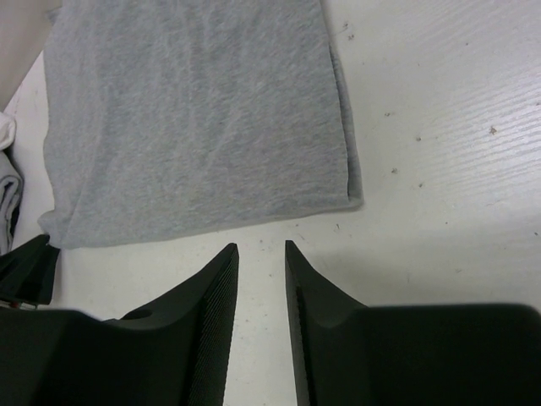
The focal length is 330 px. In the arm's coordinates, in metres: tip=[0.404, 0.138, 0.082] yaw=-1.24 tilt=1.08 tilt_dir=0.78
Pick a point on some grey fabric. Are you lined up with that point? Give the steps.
Grey fabric: at (199, 114)
Where the gripper would land, going straight down: (326, 242)
Error right in the picture ≈ -0.106 m
Error up in the picture ≈ 0.096 m
Picture right, in the arm's axes = (cos(yaw), sin(yaw)) = (cos(-1.24), sin(-1.24)) = (0.325, -0.946)
Picture up, in the arm's axes = (-sin(yaw), cos(yaw)) = (0.946, 0.325)
Move = error right × picture right + error up × picture up = -0.106 × (0.325, -0.946) + 0.096 × (0.946, 0.325) = (0.056, 0.131) m
New position = tip + move = (0.404, 0.138) + (0.056, 0.131) = (0.460, 0.269) m
Length of the move = √(0.056² + 0.131²) = 0.142 m
Lined up (within 0.02 m)? 0.142 ≥ 0.02, so no
